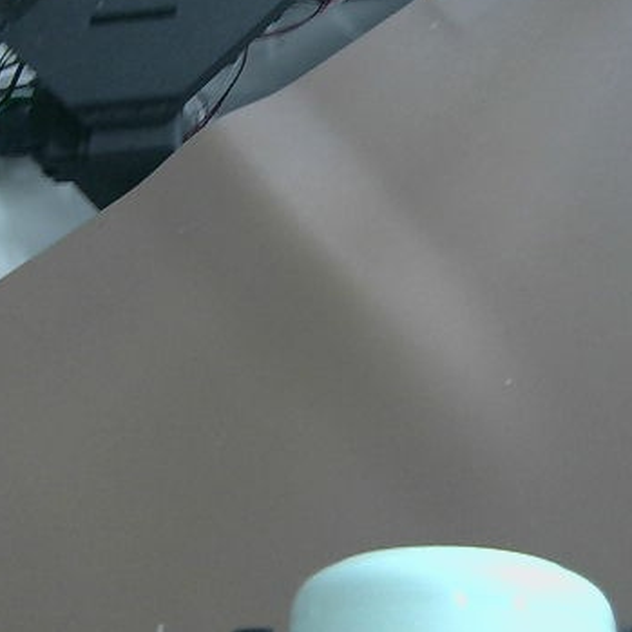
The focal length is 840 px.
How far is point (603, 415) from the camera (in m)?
0.40
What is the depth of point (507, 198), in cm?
44.9
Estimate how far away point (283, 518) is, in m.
0.39
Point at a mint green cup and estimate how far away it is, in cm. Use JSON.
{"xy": [450, 594], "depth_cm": 13.1}
